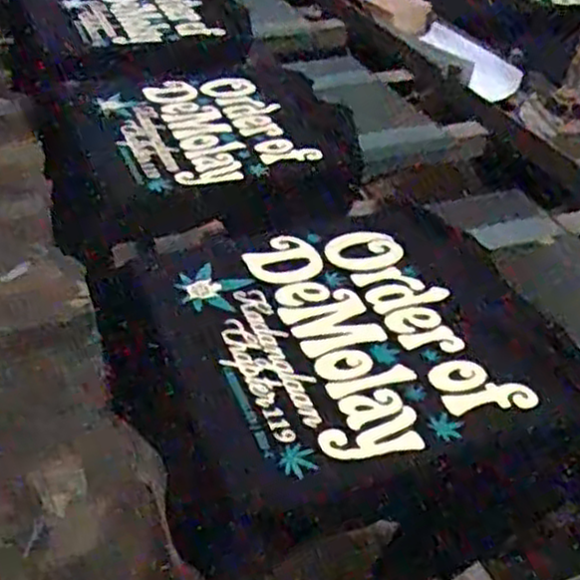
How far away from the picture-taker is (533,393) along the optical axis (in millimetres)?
851

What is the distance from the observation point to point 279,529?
76.8 cm

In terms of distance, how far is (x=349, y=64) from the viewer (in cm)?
150.3

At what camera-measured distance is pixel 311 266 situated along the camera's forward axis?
3.325 ft

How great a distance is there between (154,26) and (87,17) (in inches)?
6.62

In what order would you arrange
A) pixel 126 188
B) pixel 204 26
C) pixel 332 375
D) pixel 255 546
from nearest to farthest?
pixel 255 546 < pixel 332 375 < pixel 126 188 < pixel 204 26

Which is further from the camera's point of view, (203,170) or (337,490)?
(203,170)

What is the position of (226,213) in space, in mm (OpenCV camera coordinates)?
(-110, -132, 1295)

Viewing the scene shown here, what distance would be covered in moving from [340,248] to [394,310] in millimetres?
140

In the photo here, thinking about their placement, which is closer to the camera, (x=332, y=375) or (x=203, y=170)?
(x=332, y=375)

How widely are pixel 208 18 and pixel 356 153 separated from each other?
580 mm

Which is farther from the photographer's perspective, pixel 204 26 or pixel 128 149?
pixel 204 26

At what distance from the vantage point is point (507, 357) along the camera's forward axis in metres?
0.931

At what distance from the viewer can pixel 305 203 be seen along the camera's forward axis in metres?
1.322

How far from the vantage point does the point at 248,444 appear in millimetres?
775

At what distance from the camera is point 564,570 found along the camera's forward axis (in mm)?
749

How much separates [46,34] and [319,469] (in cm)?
96.5

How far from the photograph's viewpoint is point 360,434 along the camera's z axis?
78.9cm

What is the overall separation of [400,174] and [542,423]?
64.4cm

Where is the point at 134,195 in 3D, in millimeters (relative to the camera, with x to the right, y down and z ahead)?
(-255, -154, 1215)

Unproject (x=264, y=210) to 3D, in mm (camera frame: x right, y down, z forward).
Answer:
(-45, -138, 1307)

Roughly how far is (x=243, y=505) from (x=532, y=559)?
279 millimetres

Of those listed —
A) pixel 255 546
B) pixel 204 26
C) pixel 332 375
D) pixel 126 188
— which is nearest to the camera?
pixel 255 546
